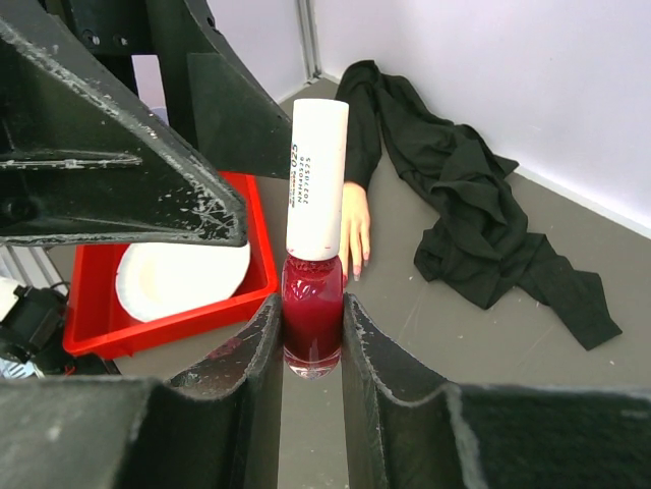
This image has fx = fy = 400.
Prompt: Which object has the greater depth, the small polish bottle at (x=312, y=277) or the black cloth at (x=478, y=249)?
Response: That would be the black cloth.

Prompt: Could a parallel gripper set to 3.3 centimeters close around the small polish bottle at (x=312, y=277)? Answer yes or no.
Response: Yes.

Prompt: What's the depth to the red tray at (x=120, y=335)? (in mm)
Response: Roughly 516 millimeters.

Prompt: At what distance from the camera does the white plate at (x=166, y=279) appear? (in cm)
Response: I'd estimate 62.2 centimeters.

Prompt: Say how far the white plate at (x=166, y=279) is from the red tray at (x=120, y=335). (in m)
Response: Estimated: 0.125 meters.

